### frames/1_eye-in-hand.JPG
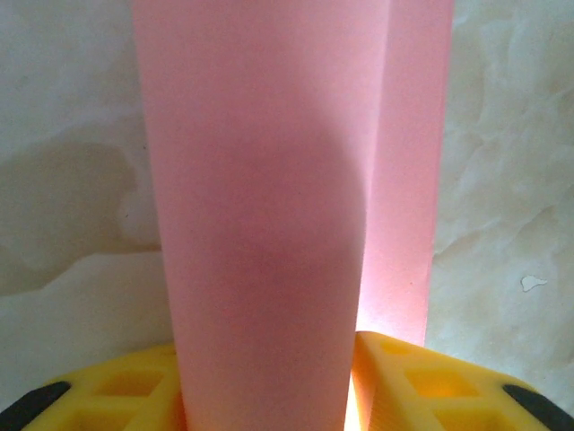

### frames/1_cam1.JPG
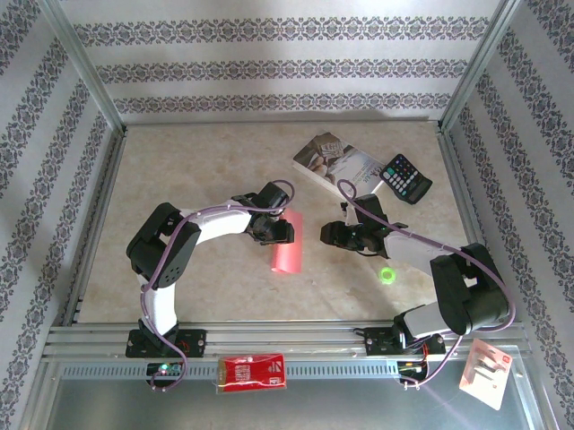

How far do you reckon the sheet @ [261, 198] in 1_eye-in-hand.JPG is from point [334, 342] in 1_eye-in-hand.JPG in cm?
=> around 3.0 cm
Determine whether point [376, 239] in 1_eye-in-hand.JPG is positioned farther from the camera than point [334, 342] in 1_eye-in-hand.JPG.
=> yes
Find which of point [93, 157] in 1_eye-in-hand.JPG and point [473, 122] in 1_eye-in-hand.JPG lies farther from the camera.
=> point [473, 122] in 1_eye-in-hand.JPG
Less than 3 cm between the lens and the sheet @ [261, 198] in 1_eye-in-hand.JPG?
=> no
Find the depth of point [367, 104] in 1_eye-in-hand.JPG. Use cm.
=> around 5.3 cm
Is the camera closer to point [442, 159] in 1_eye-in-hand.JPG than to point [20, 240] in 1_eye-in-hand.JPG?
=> no
